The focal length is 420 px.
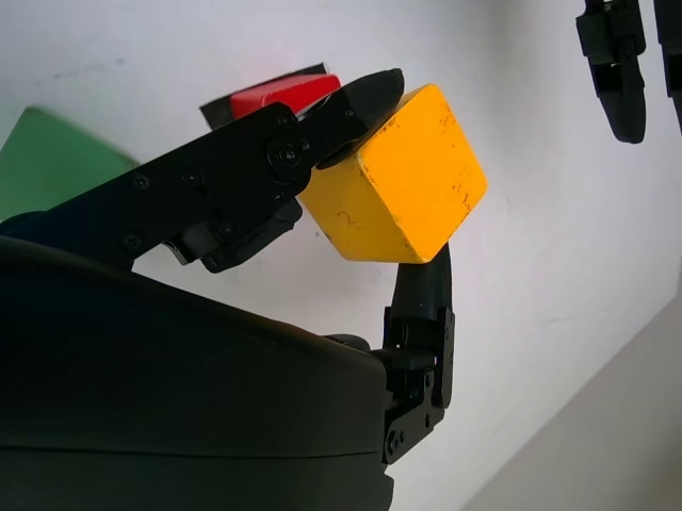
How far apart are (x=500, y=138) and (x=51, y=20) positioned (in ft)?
1.114

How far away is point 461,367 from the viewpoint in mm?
480

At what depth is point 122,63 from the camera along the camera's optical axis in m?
0.210

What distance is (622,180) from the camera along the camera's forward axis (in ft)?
1.799

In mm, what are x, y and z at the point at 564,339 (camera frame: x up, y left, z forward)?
(-121, -313, 608)

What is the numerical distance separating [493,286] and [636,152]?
287 mm

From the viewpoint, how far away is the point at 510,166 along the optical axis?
0.410 meters

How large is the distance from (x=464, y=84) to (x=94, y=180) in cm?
28.1

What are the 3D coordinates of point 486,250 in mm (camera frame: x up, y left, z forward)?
(6, -141, 432)

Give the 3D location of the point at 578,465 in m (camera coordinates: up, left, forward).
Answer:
(-0.331, -0.360, 0.655)

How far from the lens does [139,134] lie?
0.224 meters

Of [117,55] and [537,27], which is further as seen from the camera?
[537,27]

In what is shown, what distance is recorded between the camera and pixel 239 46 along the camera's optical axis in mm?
237

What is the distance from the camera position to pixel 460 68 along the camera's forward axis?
1.097ft

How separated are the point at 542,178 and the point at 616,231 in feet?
0.744

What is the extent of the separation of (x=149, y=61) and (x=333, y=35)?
0.371 ft

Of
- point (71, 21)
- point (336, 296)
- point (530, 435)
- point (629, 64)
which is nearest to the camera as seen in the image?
point (71, 21)

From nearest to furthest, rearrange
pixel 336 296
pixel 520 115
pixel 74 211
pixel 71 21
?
pixel 74 211 < pixel 71 21 < pixel 336 296 < pixel 520 115

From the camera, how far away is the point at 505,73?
365mm

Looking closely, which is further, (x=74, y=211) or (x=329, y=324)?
(x=329, y=324)

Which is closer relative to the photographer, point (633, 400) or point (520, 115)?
point (520, 115)

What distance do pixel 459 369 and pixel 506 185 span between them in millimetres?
213

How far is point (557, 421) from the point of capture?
697mm
